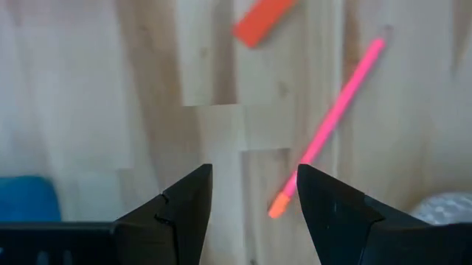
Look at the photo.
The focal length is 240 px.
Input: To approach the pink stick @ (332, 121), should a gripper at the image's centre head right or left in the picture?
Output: Right
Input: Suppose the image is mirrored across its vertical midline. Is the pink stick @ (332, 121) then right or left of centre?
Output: Left
